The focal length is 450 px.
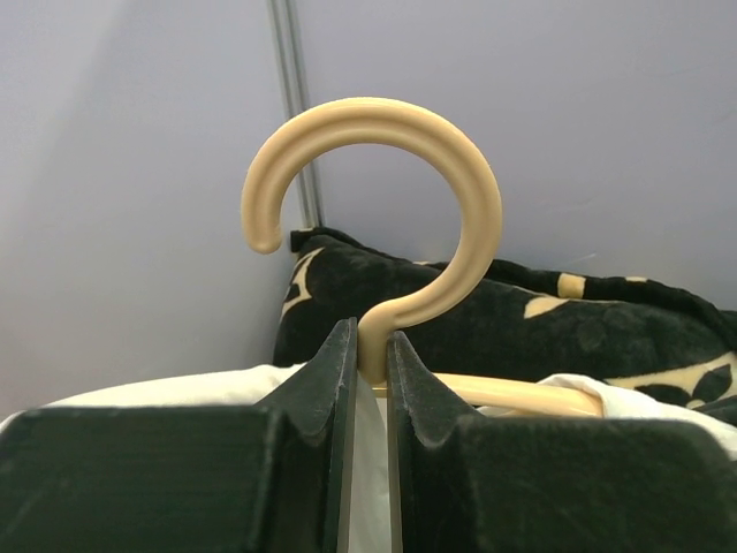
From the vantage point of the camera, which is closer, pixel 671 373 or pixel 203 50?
pixel 671 373

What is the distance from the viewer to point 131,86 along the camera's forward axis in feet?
1.728

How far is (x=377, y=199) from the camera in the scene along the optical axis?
75.1 centimetres

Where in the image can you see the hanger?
[461,186]

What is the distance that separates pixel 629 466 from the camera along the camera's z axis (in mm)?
32

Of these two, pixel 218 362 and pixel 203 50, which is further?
pixel 218 362

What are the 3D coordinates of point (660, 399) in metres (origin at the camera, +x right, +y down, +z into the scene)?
(0.274, 0.114, 0.428)

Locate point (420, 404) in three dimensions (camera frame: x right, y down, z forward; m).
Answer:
(0.008, 0.023, 0.082)

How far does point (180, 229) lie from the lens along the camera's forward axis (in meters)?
0.614

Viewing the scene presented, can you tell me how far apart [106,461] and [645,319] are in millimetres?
548

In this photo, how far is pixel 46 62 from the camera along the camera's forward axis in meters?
0.453

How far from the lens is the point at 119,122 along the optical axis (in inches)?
20.57

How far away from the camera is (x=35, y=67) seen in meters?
0.446

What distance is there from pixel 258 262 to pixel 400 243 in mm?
238

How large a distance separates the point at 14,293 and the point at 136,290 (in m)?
0.132

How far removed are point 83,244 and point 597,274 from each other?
645 millimetres

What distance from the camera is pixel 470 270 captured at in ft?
0.382

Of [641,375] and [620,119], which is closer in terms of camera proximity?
[641,375]
